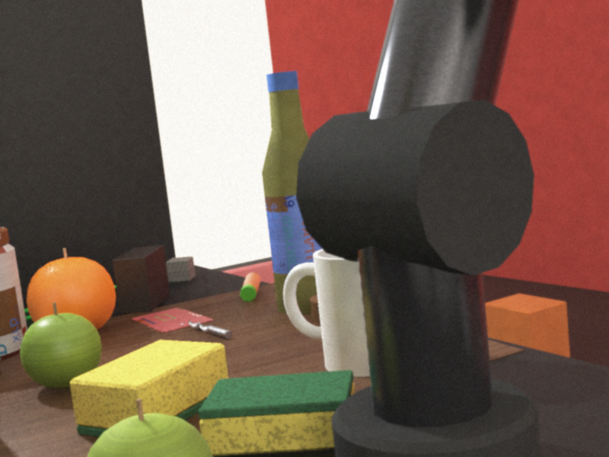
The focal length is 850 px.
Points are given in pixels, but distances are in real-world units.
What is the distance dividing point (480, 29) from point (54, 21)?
865 mm

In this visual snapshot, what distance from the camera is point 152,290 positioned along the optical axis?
90.9cm

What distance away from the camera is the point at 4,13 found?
1.111m

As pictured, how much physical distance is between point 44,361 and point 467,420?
35.2cm

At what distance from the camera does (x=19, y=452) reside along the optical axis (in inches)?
21.12

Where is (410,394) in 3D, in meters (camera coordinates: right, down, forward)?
(0.052, 0.081, 0.416)

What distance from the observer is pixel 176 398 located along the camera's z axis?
21.77 inches

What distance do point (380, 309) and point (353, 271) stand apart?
0.182 meters

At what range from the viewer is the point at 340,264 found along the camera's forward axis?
0.603m

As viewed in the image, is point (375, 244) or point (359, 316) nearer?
point (375, 244)

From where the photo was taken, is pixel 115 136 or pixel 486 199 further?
pixel 115 136

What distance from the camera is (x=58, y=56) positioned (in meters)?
1.151

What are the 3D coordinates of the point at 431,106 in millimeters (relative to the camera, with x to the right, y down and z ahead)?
(59, -57, 397)

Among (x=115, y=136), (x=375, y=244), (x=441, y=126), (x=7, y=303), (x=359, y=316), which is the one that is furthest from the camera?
(x=115, y=136)

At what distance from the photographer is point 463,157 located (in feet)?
1.274

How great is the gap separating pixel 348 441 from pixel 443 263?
10.5 cm

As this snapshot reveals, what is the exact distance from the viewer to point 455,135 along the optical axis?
38.4 centimetres

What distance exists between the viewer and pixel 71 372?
0.643 meters

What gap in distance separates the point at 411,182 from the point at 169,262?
0.714 m

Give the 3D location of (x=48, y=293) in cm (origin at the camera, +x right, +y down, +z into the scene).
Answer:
(-23.8, 6.0, 78.6)

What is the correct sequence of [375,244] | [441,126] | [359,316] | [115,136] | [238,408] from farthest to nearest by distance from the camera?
1. [115,136]
2. [359,316]
3. [238,408]
4. [375,244]
5. [441,126]

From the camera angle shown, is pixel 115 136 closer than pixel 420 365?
No

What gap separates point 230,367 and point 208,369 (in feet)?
0.289
